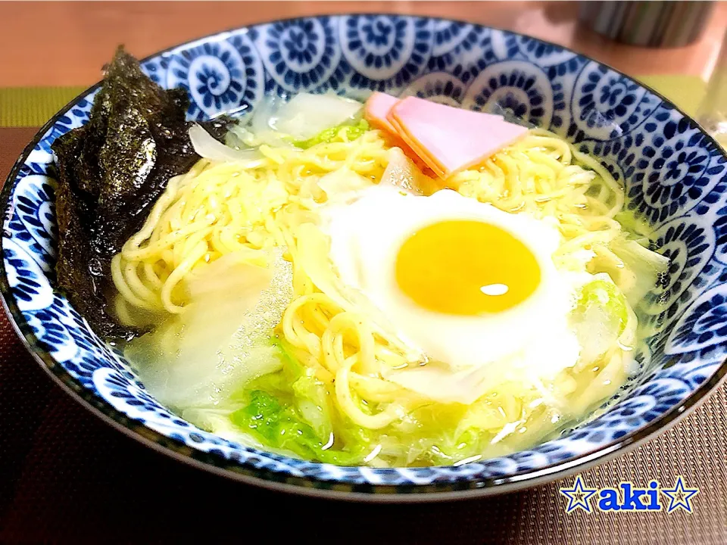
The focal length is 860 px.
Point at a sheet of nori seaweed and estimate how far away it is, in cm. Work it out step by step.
Pixel: (116, 181)
Endpoints: (75, 308), (148, 79)
Apparent size = √((148 − 75)² + (308 − 79)²) = 240 px
Real size ≈ 6.9 cm
Depth = focal length × real size / apparent size = 860 × 6.9 / 240 = 24.7 cm
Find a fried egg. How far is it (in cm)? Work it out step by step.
Pixel: (458, 286)
Endpoints: (331, 207), (574, 363)
Apparent size = √((574 − 331)² + (363 − 207)²) = 289 px
Real size ≈ 7.8 cm
Depth = focal length × real size / apparent size = 860 × 7.8 / 289 = 23.2 cm
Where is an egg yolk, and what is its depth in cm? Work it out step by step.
Pixel: (466, 269)
Endpoints: (395, 264), (539, 273)
Apparent size = √((539 − 395)² + (273 − 264)²) = 144 px
Real size ≈ 3.9 cm
Depth = focal length × real size / apparent size = 860 × 3.9 / 144 = 23.3 cm
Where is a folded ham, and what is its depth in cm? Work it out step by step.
Pixel: (441, 131)
Endpoints: (366, 113), (511, 143)
Apparent size = √((511 − 366)² + (143 − 113)²) = 148 px
Real size ≈ 4.8 cm
Depth = focal length × real size / apparent size = 860 × 4.8 / 148 = 27.9 cm
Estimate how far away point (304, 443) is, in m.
0.207
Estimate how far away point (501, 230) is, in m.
0.245
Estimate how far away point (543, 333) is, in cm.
22.7
